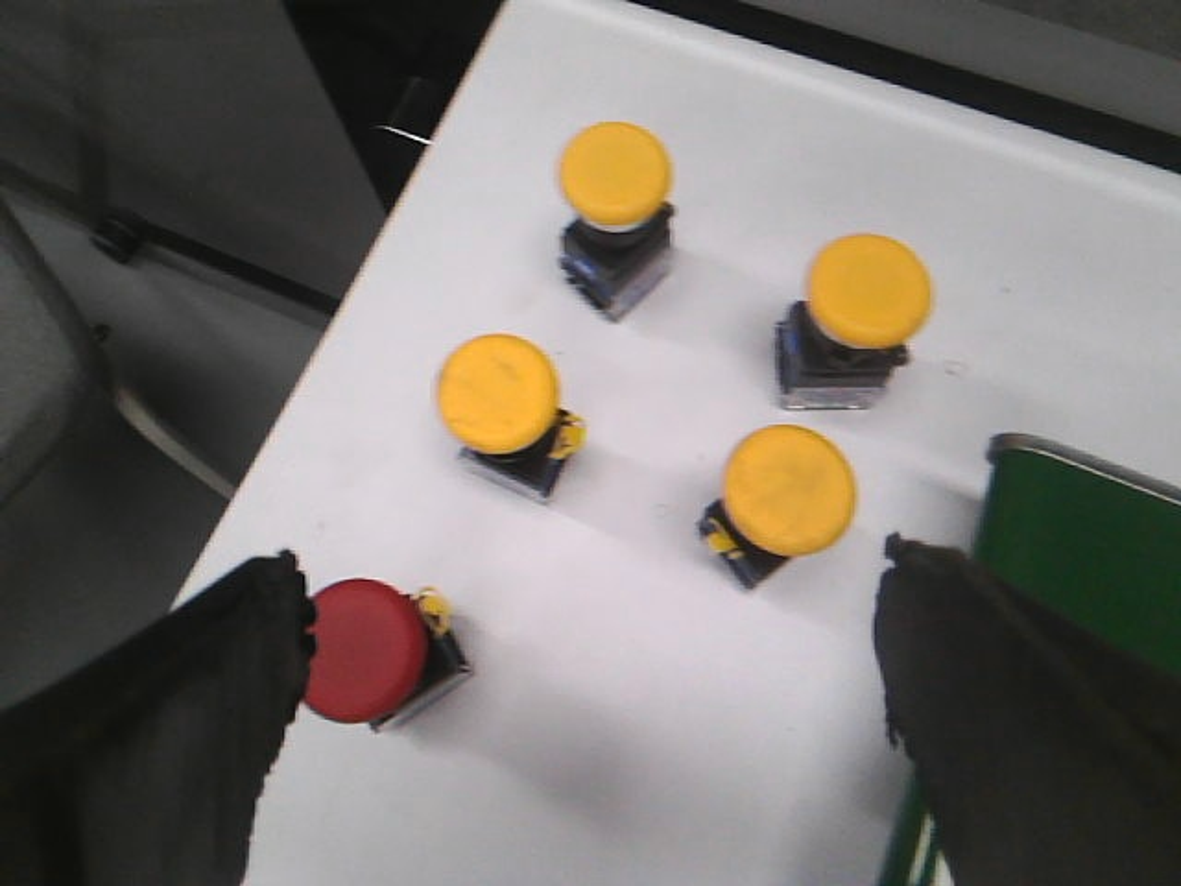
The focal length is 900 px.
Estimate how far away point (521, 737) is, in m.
0.308
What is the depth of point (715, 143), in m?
0.385
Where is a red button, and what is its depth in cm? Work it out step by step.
Pixel: (371, 635)
Edges: (361, 720), (374, 580)
Apparent span = sqrt((374 - 361)^2 + (720 - 580)^2) = 141 px
Physical span: about 3.7 cm
Depth = focal length * physical span / apparent span = 900 * 3.7 / 141 = 23.6 cm
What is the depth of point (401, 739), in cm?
31.0
